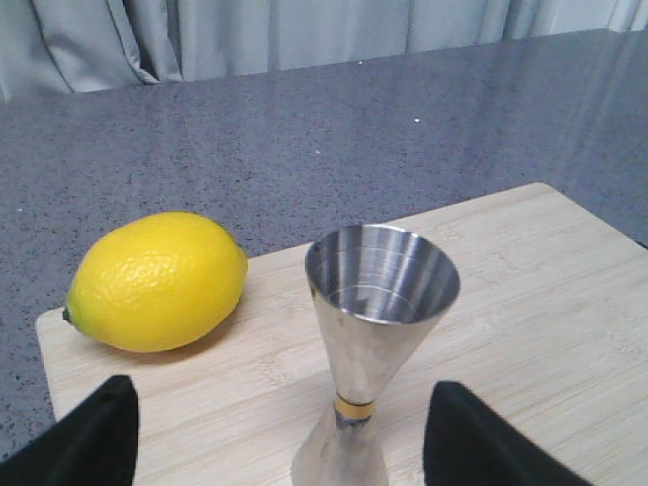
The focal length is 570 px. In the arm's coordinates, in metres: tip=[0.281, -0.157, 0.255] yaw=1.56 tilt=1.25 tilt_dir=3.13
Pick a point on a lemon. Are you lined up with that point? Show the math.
Lemon: pixel (157, 281)
Spot straight below the gripper: below the image
Error right in the image ~ -0.054 m
Error up in the image ~ 0.123 m
Image right, in the arm's axes = (cos(yaw), sin(yaw)) = (cos(1.56), sin(1.56)) = (0.011, 1.000)
Image up, in the arm's axes = (-sin(yaw), cos(yaw)) = (-1.000, 0.011)
Move = error right * image right + error up * image up = -0.054 * (0.011, 1.000) + 0.123 * (-1.000, 0.011) = (-0.124, -0.053) m
Goal = tip + move = (0.281, -0.157) + (-0.124, -0.053) = (0.157, -0.210) m
Length of the move = sqrt((-0.124)**2 + (-0.053)**2) = 0.135 m
Lined up (within 0.02 m)? 0.135 >= 0.02, so no
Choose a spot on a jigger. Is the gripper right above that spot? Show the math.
Jigger: pixel (371, 360)
Spot straight below the gripper: below the image
Error right in the image ~ 0.029 m
Error up in the image ~ 0.045 m
Image right, in the arm's axes = (cos(yaw), sin(yaw)) = (cos(1.56), sin(1.56)) = (0.011, 1.000)
Image up, in the arm's axes = (-sin(yaw), cos(yaw)) = (-1.000, 0.011)
Move = error right * image right + error up * image up = 0.029 * (0.011, 1.000) + 0.045 * (-1.000, 0.011) = (-0.045, 0.029) m
Goal = tip + move = (0.281, -0.157) + (-0.045, 0.029) = (0.236, -0.128) m
Length of the move = sqrt((-0.045)**2 + 0.029**2) = 0.054 m
Lined up (within 0.02 m)? 0.054 >= 0.02, so no
